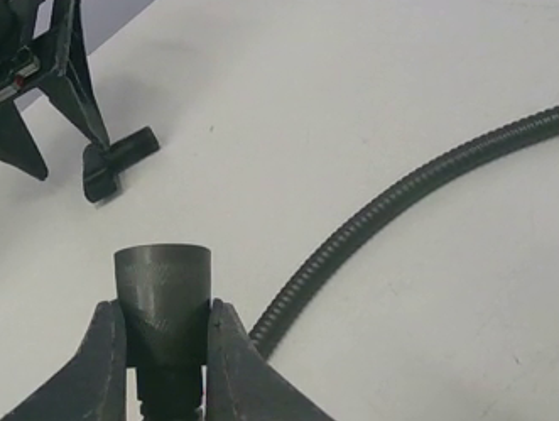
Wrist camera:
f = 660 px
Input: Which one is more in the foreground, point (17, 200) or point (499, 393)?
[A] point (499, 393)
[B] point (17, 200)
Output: [A] point (499, 393)
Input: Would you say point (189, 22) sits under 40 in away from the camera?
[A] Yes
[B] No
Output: [A] Yes
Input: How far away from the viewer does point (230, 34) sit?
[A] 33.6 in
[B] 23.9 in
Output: [B] 23.9 in
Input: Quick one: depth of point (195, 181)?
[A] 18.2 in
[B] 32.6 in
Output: [A] 18.2 in
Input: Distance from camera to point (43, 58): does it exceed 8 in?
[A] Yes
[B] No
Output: [A] Yes
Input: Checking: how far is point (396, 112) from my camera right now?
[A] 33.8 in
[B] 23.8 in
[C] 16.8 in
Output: [C] 16.8 in
